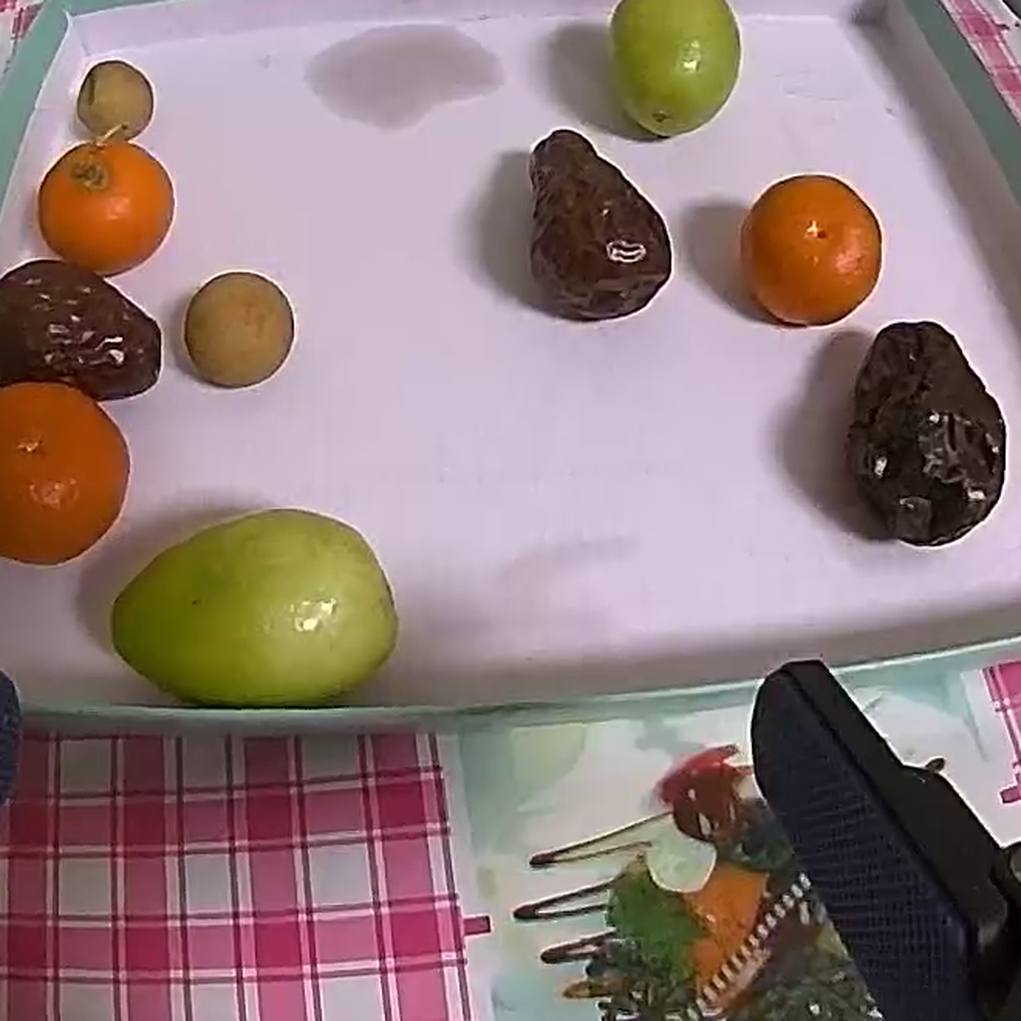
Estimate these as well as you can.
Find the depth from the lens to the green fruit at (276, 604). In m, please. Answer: It's 0.161 m away.
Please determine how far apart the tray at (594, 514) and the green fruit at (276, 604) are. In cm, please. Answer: Around 7.6 cm.
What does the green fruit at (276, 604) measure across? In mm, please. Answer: About 35 mm, judging by the image.
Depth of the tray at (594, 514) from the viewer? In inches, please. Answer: I'd estimate 7.9 in.
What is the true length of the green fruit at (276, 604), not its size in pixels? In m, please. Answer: I'd put the green fruit at (276, 604) at 0.053 m.
